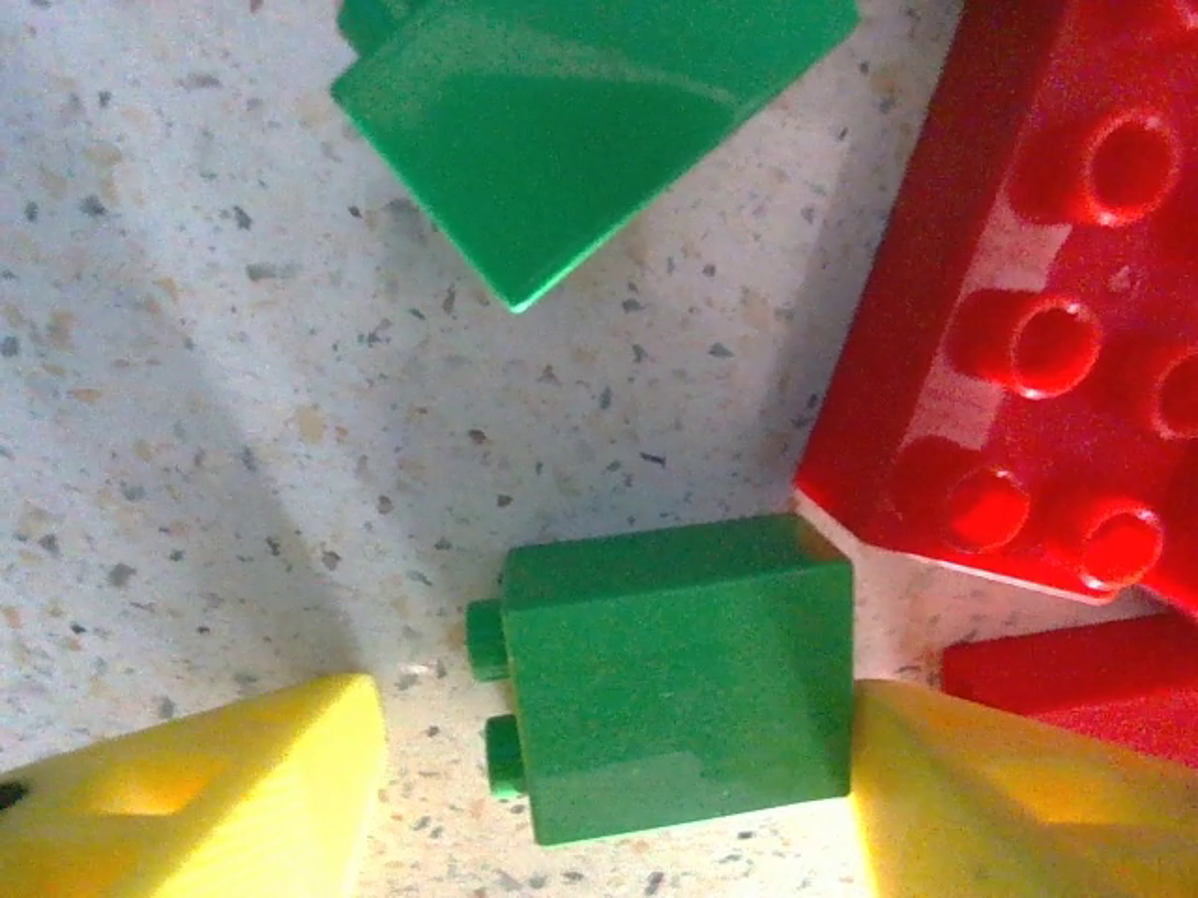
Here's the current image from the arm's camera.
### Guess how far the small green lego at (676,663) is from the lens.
I'd estimate 7.9 cm.

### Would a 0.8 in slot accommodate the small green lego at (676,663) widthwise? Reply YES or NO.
NO

